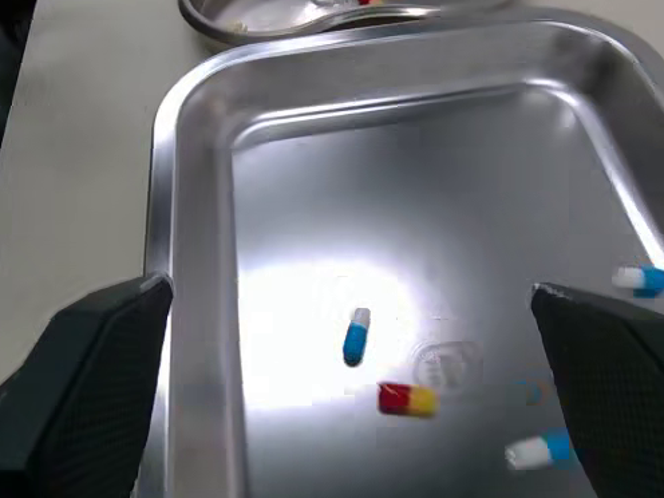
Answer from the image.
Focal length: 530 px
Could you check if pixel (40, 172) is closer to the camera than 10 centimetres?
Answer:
No.
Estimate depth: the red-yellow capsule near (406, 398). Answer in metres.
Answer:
0.180
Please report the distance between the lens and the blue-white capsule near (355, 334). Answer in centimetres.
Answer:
19.1
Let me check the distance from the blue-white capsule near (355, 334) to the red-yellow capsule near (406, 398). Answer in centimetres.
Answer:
2.9
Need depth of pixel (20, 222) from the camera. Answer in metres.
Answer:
0.230
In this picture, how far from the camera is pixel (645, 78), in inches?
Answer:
8.9
